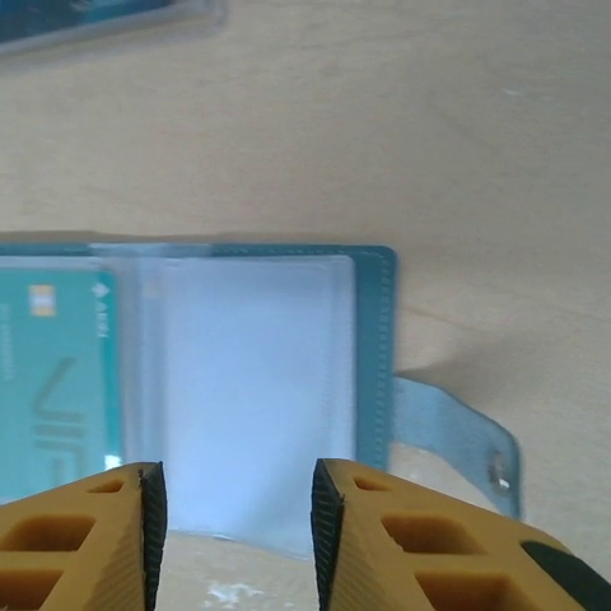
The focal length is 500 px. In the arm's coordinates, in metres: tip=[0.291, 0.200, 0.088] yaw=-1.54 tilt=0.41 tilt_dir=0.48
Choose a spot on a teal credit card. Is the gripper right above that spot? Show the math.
Teal credit card: at (42, 323)
Going straight down, the gripper lands at: (281, 385)
Error right in the image ≈ -0.083 m
Error up in the image ≈ 0.018 m
Image right, in the arm's axes = (cos(yaw), sin(yaw)) = (cos(-1.54), sin(-1.54)) = (0.031, -1.000)
Image up, in the arm's axes = (-sin(yaw), cos(yaw)) = (1.000, 0.031)
Move = error right · image right + error up · image up = -0.083 · (0.031, -1.000) + 0.018 · (1.000, 0.031) = (0.015, 0.084) m
Goal = tip + move = (0.291, 0.200) + (0.015, 0.084) = (0.306, 0.284) m
Length of the move = √(0.015² + 0.084²) = 0.085 m
Lined up (within 0.02 m)? 0.085 ≥ 0.02, so no
